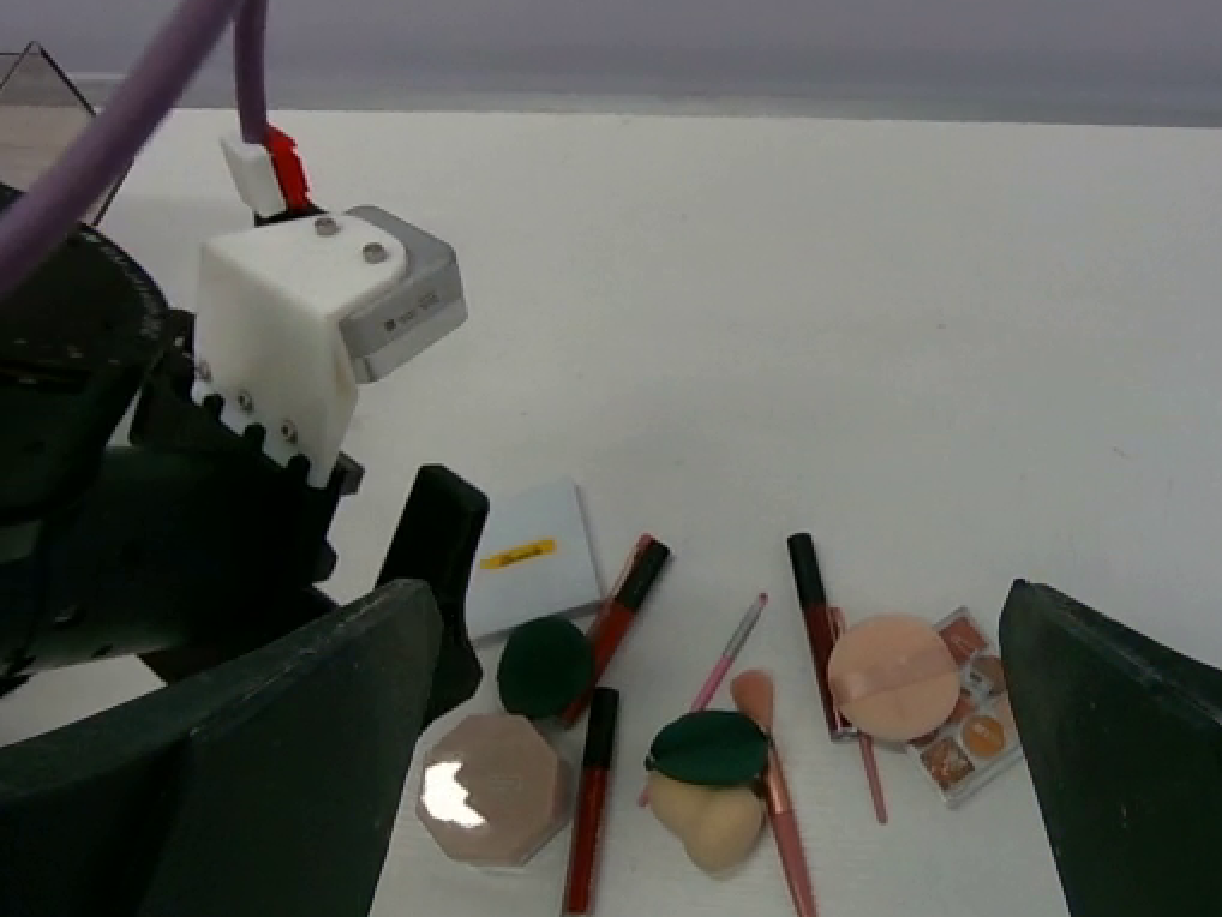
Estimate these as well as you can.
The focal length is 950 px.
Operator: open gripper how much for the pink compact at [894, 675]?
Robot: The real-world width of the pink compact at [894, 675] is close to 5.5 centimeters.
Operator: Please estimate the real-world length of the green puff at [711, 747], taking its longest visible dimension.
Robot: The maximum extent of the green puff at [711, 747] is roughly 5.1 centimeters.
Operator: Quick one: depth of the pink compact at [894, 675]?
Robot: The distance from the camera to the pink compact at [894, 675] is 43.1 centimeters.
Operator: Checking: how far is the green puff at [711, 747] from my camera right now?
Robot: Measured from the camera, the green puff at [711, 747] is 41.6 centimeters away.
